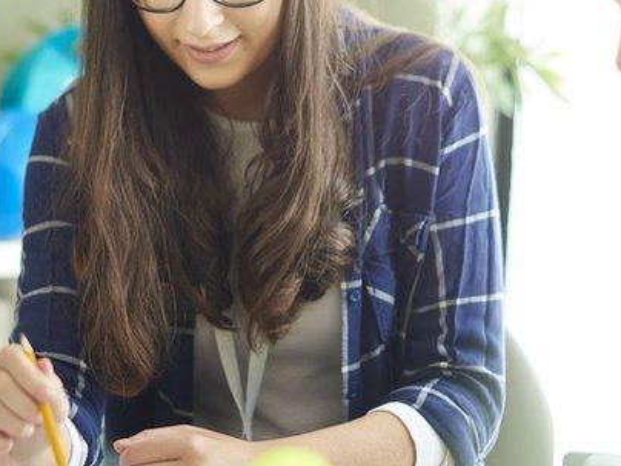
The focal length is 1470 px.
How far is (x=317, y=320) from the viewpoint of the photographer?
155cm

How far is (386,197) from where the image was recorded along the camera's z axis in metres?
1.56

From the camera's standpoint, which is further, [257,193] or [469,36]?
[469,36]

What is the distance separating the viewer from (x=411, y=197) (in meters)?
1.55

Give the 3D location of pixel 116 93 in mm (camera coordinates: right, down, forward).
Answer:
(-203, -146, 1525)

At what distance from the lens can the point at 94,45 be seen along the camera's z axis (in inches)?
60.5

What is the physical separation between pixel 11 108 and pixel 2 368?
5.60ft

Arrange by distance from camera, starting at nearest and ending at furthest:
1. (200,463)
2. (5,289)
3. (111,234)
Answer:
(200,463) < (111,234) < (5,289)

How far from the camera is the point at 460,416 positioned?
4.65 feet

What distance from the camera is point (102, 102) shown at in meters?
1.53

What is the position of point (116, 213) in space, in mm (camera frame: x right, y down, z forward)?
(-199, -20, 1498)

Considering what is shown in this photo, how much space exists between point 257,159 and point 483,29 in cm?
135

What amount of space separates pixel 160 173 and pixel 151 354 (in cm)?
19

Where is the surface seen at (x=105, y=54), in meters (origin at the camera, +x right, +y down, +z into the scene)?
(-0.22, -0.19, 1.53)

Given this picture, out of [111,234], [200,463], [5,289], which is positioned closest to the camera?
[200,463]

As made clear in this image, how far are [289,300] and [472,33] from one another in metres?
1.42

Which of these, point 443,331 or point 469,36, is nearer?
point 443,331

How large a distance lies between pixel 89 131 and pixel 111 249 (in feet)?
0.44

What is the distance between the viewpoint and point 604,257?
268 cm

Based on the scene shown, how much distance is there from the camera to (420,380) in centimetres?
150

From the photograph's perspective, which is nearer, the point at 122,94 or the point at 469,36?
the point at 122,94

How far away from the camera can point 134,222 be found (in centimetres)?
150

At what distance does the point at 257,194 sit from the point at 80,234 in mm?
189
